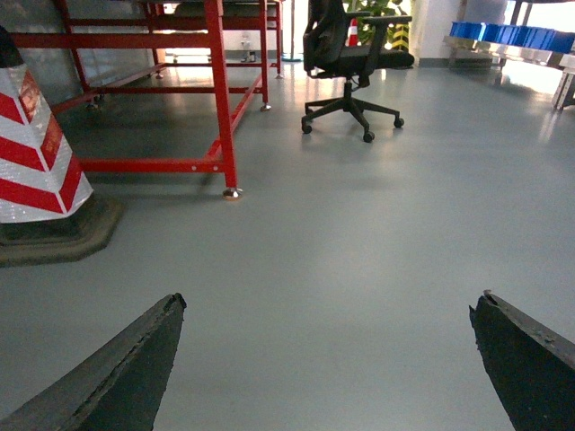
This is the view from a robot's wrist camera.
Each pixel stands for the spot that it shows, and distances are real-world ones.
how far away is the spot at 392,128 from the spot at 163,321
approx 89.0 inches

What distance separates the spot at 52,140 from the camera?
About 41.4 inches.

what depth is the spot at 163,321 at
It's roughly 3.5 inches from the lens.

Distance of the spot at 520,338 from the lens?
Roughly 3.1 inches from the viewpoint.

Is the spot at 45,271 nearer than 60 inches to the camera or not?
Yep

Work out how far the spot at 527,333 is from the camera's viewpoint.
Looks like 3.1 inches.

How much distance separates the camera from the spot at 208,197?
Approximately 55.0 inches.

